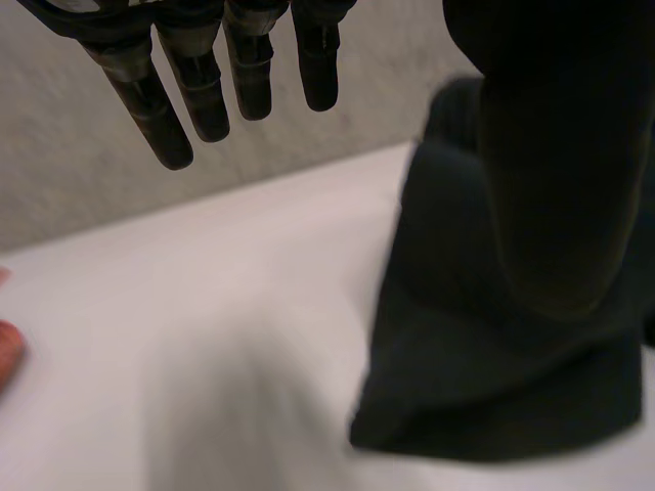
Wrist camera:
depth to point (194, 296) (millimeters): 370
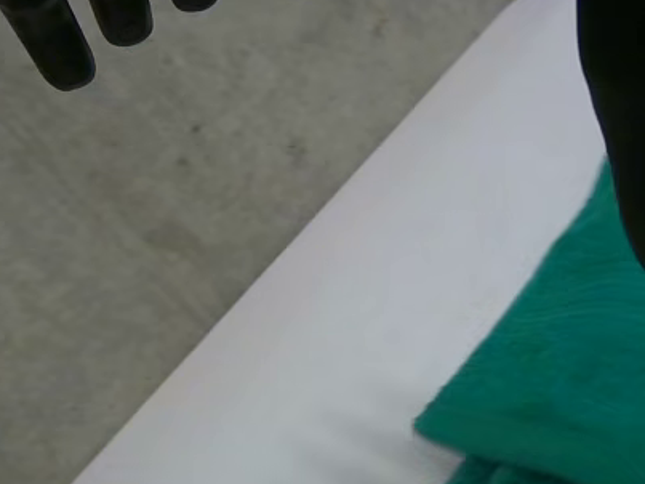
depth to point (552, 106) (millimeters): 509
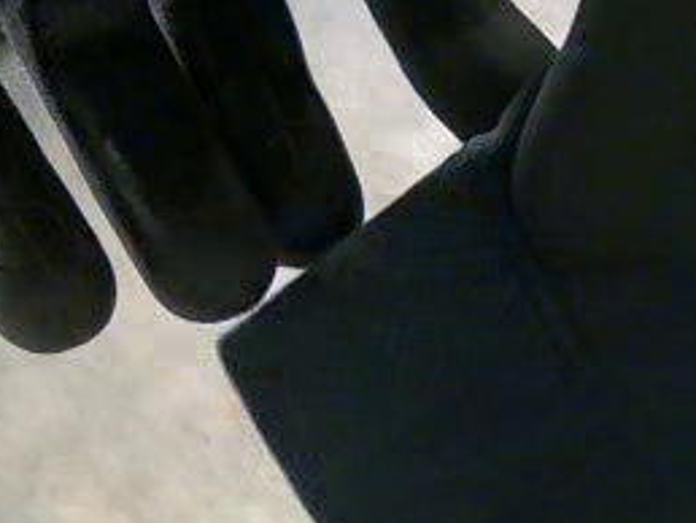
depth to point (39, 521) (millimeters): 810
